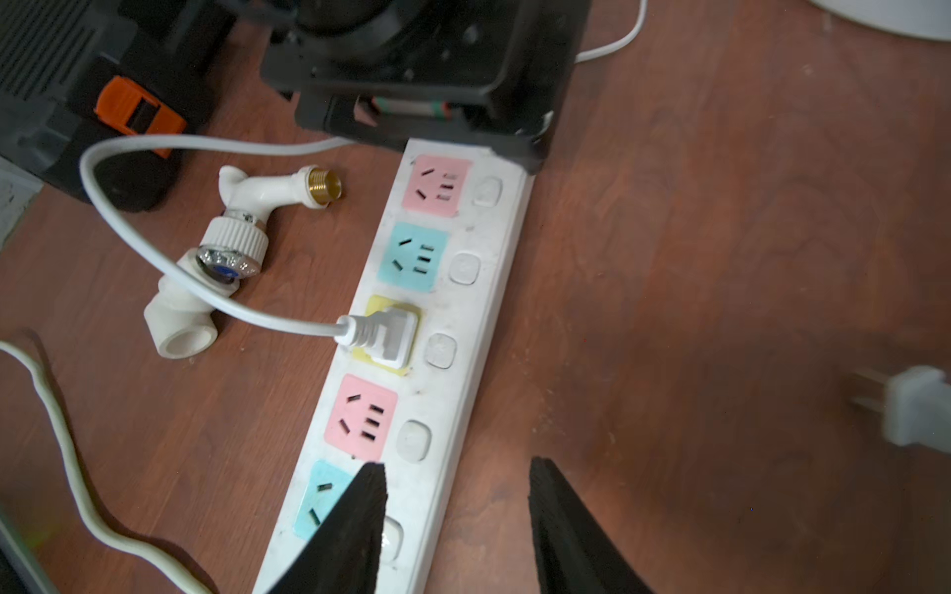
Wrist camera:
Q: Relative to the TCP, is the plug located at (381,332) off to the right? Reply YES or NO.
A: NO
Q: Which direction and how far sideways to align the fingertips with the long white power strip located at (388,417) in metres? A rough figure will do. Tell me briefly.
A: About 0.04 meters to the left.
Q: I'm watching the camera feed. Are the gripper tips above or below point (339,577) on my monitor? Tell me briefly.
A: In the photo, the gripper tips are above point (339,577).
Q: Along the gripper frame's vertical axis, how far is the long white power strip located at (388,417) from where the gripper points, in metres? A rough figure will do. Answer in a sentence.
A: You'd move 0.03 meters down.
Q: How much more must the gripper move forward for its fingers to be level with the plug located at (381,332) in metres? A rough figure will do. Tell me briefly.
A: 0.07 meters more.
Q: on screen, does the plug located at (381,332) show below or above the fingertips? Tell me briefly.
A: The plug located at (381,332) appears above the fingertips in the picture.
